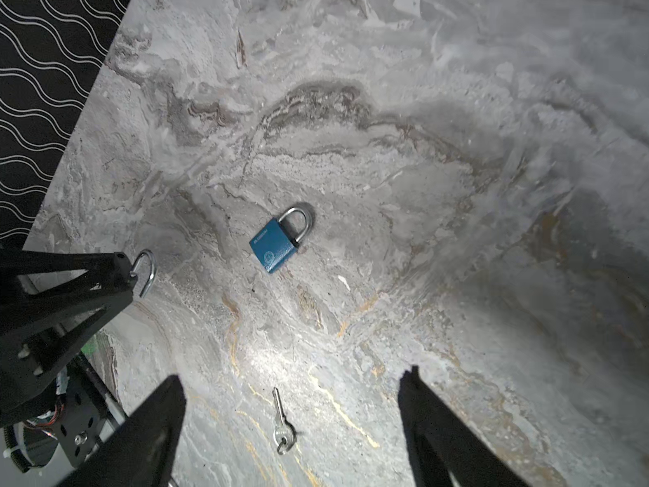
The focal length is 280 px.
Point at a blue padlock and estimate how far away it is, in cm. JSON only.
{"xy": [273, 247], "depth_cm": 25.3}
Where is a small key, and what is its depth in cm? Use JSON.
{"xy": [284, 432], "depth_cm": 23.2}
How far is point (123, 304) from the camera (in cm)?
20.5
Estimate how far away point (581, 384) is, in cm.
16.5
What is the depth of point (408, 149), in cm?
23.1
